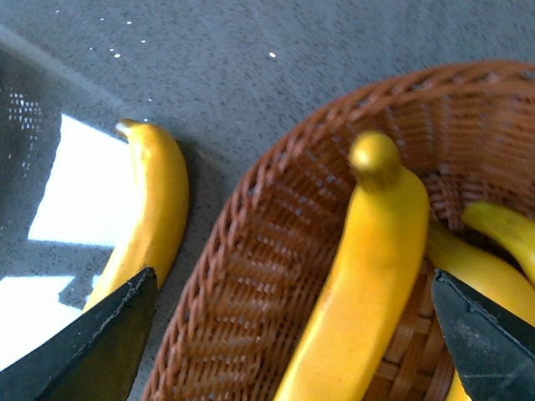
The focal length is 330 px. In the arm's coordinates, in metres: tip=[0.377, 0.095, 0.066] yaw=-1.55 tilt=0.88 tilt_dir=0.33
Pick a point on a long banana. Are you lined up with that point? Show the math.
Long banana: at (504, 225)
Where the gripper would land if lowered straight down: (329, 290)
Gap right in the image ≈ 0.080 m
Gap up in the image ≈ 0.028 m
Image right, in the arm's axes = (cos(yaw), sin(yaw)) = (cos(-1.55), sin(-1.55)) = (0.021, -1.000)
Image up, in the arm's axes = (-sin(yaw), cos(yaw)) = (1.000, 0.021)
Move = gap right * image right + gap up * image up = 0.080 * (0.021, -1.000) + 0.028 * (1.000, 0.021) = (0.030, -0.079) m
Target = tip + move = (0.377, 0.095) + (0.030, -0.079) = (0.407, 0.016) m
Distance to move = sqrt(0.030^2 + (-0.079)^2) = 0.085 m
Lined up (within 0.02 m)? 0.085 >= 0.02, so no
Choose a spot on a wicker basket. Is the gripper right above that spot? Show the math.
Wicker basket: at (460, 120)
Where the gripper would land if lowered straight down: (329, 290)
Gap right in the image ≈ 0.065 m
Gap up in the image ≈ 0.076 m
Image right, in the arm's axes = (cos(yaw), sin(yaw)) = (cos(-1.55), sin(-1.55)) = (0.021, -1.000)
Image up, in the arm's axes = (-sin(yaw), cos(yaw)) = (1.000, 0.021)
Move = gap right * image right + gap up * image up = 0.065 * (0.021, -1.000) + 0.076 * (1.000, 0.021) = (0.077, -0.063) m
Target = tip + move = (0.377, 0.095) + (0.077, -0.063) = (0.454, 0.032) m
Distance to move = sqrt(0.077^2 + (-0.063)^2) = 0.099 m
Lined up (within 0.02 m)? 0.099 >= 0.02, so no
